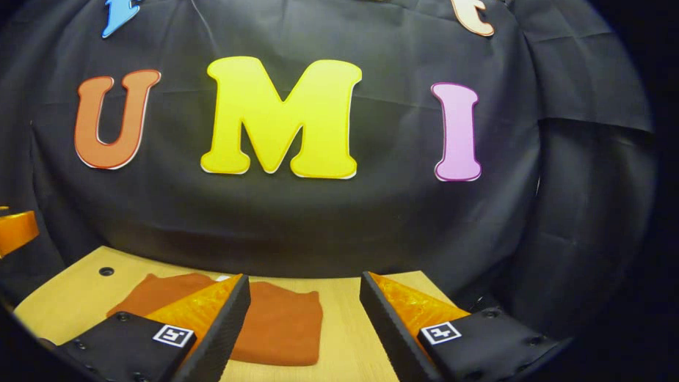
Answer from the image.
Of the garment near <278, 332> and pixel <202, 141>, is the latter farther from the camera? Yes.
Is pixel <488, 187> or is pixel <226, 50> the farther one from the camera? Pixel <488, 187>.
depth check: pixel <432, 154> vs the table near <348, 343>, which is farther Pixel <432, 154>.
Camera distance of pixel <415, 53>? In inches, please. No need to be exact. 19 in.
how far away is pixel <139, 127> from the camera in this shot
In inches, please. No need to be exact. 13 in.
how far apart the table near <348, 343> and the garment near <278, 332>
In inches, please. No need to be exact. 5 in.
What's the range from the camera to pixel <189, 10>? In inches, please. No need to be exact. 12 in.
